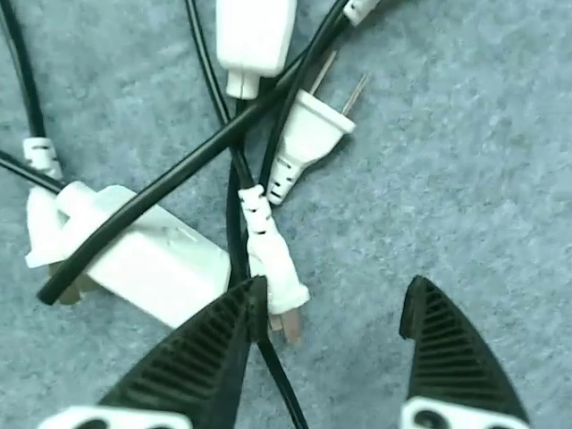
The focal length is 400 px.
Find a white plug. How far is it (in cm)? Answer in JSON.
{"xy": [255, 29], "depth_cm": 11.8}
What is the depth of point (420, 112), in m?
0.161
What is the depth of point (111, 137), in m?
0.151
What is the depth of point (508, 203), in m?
0.172
